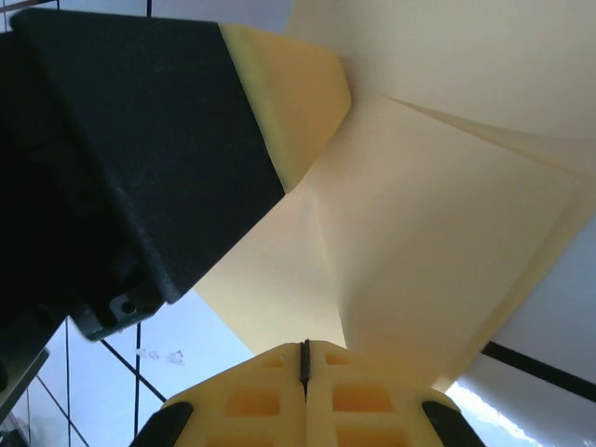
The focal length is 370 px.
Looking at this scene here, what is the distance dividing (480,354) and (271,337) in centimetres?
7.2

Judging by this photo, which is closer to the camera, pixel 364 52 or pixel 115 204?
pixel 115 204

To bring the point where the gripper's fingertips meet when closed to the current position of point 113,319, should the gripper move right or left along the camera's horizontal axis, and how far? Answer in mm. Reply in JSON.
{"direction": "left", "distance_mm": 43}

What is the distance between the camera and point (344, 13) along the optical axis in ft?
0.334

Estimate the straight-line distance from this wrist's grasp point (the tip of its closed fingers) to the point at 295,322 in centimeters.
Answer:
3.4

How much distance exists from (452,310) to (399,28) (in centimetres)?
7.3

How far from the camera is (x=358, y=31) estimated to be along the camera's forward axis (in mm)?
100

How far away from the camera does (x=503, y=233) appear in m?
0.084

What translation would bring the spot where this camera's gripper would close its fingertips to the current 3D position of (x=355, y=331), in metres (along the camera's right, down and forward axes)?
(0.016, -0.003, 0.019)

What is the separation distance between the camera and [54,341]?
290 mm

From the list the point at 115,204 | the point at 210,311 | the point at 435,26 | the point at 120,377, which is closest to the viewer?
the point at 115,204

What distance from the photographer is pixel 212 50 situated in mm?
68

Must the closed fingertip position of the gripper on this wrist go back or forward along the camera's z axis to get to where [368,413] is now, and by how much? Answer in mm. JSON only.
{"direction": "back", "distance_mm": 33}

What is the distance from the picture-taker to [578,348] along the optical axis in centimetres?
7.7

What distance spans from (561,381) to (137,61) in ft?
0.349

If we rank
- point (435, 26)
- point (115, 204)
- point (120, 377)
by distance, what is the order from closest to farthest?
point (115, 204), point (435, 26), point (120, 377)

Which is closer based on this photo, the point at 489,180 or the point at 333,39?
the point at 489,180

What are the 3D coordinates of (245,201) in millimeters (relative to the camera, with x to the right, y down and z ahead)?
(-11, -5, 75)

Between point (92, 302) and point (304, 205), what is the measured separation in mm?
66

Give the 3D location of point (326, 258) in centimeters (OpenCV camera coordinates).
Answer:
(0.9, 1.0, 11.6)

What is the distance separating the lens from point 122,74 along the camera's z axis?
0.061 metres

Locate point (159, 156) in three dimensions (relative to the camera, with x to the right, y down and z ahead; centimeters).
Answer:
(-2.5, -1.3, 6.6)

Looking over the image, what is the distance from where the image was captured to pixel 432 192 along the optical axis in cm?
9.3

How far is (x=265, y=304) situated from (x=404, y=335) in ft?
0.174

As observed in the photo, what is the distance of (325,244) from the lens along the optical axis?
115 mm
